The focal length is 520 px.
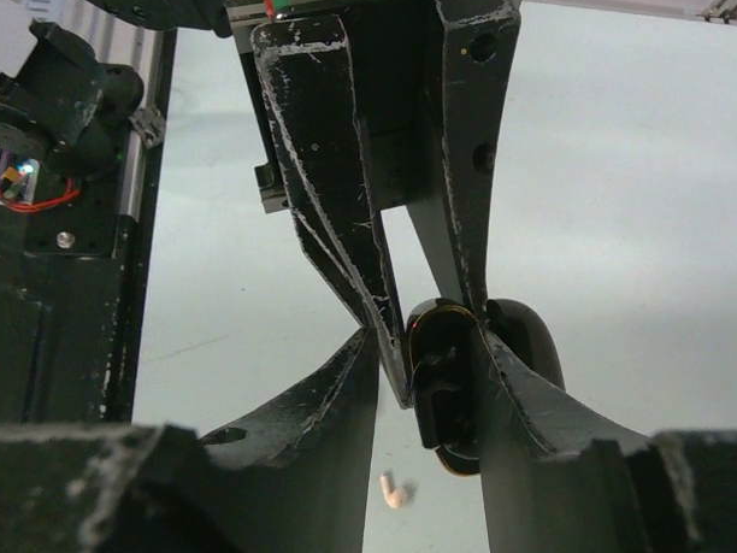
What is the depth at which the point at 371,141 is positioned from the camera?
0.17 meters

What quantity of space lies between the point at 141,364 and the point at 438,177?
15.78 inches

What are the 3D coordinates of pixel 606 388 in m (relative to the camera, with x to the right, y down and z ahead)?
(0.238, 0.112, 0.494)

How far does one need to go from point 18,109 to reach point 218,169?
0.17 metres

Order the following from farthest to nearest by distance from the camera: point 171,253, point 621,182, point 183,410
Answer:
point 621,182
point 171,253
point 183,410

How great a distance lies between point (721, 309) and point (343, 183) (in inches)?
21.64

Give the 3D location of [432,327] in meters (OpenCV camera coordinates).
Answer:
(0.019, 0.015, 0.149)

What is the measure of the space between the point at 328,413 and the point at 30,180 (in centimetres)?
53.3

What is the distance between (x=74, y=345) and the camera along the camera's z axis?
1.549 feet

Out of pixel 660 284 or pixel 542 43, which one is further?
pixel 542 43

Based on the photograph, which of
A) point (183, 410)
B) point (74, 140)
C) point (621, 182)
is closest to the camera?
point (74, 140)

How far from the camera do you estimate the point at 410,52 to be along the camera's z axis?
141 millimetres

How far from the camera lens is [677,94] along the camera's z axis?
1.959 ft

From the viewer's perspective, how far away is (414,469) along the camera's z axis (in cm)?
46.4

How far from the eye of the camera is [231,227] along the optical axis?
20.23 inches

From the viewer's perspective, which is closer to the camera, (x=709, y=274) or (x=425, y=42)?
(x=425, y=42)

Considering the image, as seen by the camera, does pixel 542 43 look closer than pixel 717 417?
No

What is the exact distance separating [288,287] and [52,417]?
0.717 ft

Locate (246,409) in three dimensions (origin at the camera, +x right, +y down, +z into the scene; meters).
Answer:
(-0.106, 0.117, 0.470)

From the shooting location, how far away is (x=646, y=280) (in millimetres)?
529

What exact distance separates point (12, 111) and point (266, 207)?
0.29 m

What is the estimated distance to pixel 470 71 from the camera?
133mm

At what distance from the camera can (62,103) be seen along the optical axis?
400 millimetres
